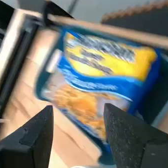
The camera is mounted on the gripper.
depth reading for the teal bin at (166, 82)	0.20 m.
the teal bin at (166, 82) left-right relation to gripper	Right.
